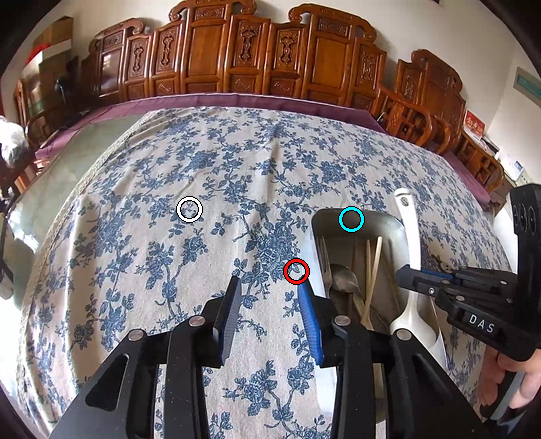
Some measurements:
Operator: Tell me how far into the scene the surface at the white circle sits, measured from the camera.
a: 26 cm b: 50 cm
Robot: a
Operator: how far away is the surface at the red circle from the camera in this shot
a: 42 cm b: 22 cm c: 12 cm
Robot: b
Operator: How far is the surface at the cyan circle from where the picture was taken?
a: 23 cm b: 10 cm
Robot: a
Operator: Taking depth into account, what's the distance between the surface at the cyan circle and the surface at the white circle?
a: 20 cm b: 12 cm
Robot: a
